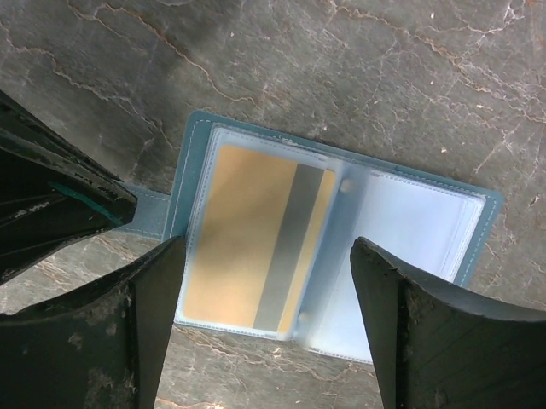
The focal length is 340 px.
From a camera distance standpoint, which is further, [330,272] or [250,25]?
[330,272]

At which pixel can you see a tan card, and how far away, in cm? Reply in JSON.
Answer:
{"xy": [239, 230], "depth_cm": 15.5}

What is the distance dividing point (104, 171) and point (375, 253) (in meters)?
0.103

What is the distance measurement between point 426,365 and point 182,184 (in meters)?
0.115

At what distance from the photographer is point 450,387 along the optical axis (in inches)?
2.82

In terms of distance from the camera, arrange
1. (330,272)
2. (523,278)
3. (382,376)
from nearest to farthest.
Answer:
(382,376) < (330,272) < (523,278)

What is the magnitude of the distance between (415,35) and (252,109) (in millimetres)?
83

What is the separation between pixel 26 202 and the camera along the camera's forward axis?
0.305 feet

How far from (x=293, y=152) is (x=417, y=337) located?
9.2 cm

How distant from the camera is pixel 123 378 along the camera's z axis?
8.7 cm

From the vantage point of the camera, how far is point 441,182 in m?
0.169

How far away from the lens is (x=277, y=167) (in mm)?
151

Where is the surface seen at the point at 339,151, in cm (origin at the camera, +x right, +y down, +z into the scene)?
(3.2, -2.6, 15.8)

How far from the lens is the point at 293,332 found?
0.175m

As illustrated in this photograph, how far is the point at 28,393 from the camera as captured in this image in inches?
2.27

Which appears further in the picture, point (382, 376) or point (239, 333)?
point (239, 333)

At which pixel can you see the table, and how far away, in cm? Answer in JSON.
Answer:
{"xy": [341, 68], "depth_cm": 15.2}

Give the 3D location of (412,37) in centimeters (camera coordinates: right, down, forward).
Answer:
(6.5, -7.8, 15.3)

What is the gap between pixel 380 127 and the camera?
16.2 centimetres

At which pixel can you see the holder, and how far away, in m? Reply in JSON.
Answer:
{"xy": [486, 213], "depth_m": 0.179}
